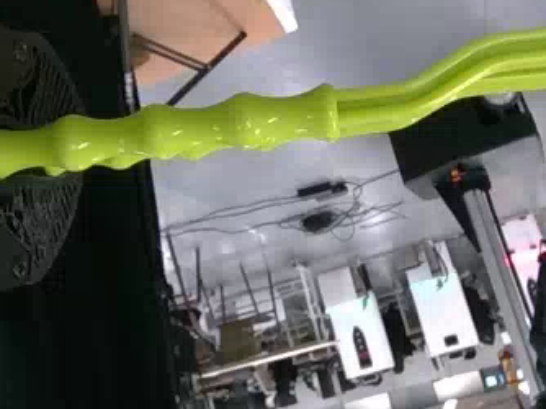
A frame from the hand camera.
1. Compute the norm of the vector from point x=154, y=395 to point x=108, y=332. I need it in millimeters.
141 mm.
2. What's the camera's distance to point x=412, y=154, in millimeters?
2677 mm.
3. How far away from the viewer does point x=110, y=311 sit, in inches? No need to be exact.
48 in.
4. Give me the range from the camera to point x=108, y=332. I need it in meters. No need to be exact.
1.19 m.
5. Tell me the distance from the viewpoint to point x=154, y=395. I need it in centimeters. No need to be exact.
120 cm.
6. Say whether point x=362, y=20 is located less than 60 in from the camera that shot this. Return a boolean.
False
